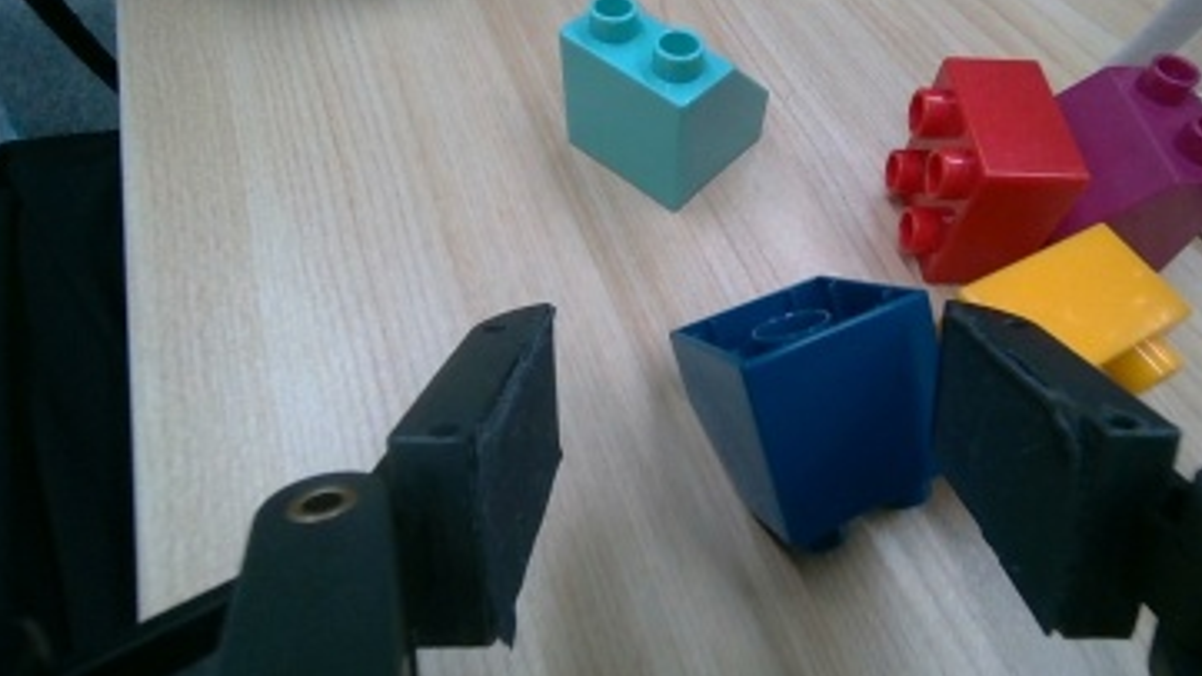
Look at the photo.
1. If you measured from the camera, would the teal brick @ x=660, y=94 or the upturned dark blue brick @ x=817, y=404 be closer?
The upturned dark blue brick
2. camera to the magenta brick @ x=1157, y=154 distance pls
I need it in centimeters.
13.2 centimeters
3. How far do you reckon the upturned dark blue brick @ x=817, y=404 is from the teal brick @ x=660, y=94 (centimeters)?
6.4 centimeters
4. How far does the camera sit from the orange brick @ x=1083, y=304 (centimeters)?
10.8 centimeters
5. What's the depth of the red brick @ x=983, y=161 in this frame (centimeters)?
12.3 centimeters
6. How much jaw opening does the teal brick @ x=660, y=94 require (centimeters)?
4.4 centimeters
